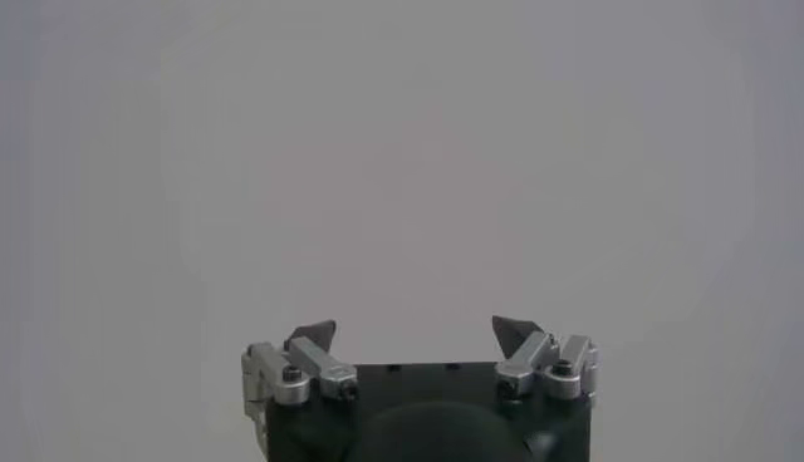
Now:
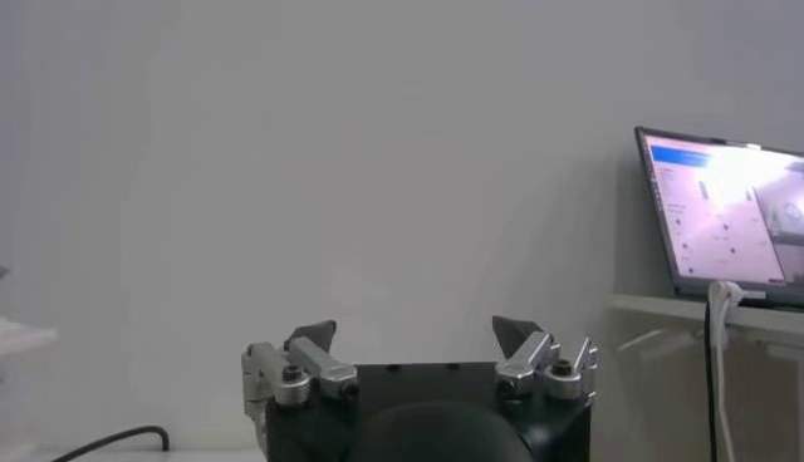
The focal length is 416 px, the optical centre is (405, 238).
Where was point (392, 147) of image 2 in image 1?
[559, 320]
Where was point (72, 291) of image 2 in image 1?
[150, 441]
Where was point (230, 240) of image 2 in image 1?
hidden
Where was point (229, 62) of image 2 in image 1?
[371, 193]
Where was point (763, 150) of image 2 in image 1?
out of view
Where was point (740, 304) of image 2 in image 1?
out of view
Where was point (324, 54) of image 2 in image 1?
[484, 191]
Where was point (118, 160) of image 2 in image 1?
[231, 294]
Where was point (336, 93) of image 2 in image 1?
[492, 241]
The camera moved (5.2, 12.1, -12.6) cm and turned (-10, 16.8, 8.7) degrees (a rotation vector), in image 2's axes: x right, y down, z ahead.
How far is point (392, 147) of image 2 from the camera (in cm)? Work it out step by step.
Same point in image 1: (559, 320)
Lens distortion: small
Without the rotation = (559, 320) rotated by (10, -16.8, -8.7) degrees = (434, 230)
Parallax in y = 230 − 147 = 83 px
Pixels from centre = 230 − 238 = -8 px
Depth = (focal length × move down − pixels from centre × move ahead) / parallax = (416 × 12.1 − (-8) × (-12.6)) / 83 = (5033.6 − 100.8) / 83 = 4932.8 / 83 = 59.4 cm
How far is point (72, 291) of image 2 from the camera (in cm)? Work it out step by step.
Same point in image 1: (150, 441)
Lens distortion: small
Without the rotation = (150, 441) rotated by (10, -16.8, -8.7) degrees = (13, 445)
Parallax in y = 445 − 291 = 154 px
Pixels from centre = 445 − 238 = 207 px
Depth = (focal length × move down − pixels from centre × move ahead) / parallax = (416 × 12.1 − 207 × (-12.6)) / 154 = (5033.6 − (-2608.2)) / 154 = 7641.8 / 154 = 49.6 cm
